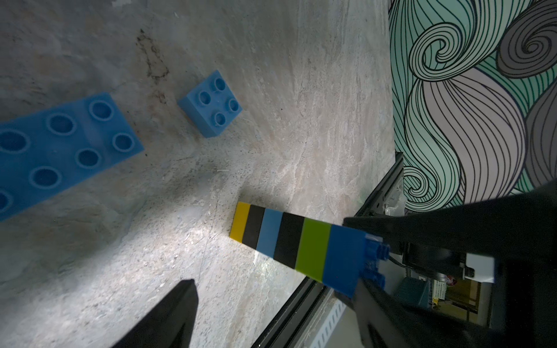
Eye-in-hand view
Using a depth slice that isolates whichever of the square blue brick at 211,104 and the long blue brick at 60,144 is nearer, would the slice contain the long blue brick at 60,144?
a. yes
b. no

a. yes

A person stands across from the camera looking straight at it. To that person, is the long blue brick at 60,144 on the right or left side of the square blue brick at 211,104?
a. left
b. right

b. right

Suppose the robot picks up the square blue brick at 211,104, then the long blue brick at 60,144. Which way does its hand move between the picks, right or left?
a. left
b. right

a. left

